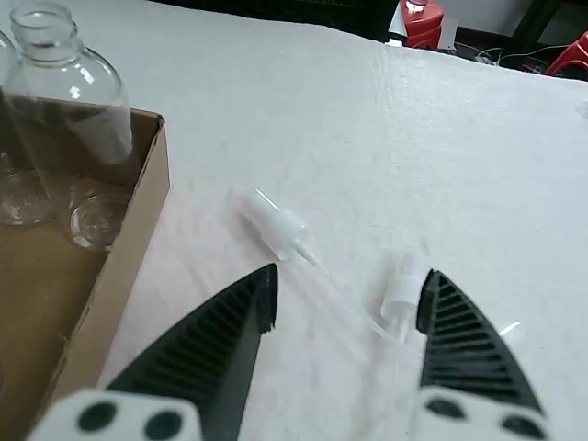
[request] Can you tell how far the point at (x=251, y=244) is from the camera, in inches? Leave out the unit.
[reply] 9.0
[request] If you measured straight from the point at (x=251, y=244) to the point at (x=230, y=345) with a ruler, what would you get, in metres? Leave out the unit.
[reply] 0.127
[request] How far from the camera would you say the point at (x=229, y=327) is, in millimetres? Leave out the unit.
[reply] 108
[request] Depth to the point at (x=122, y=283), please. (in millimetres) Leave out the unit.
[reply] 182
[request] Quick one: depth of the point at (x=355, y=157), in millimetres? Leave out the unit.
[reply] 283
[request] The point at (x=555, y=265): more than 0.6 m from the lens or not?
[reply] no
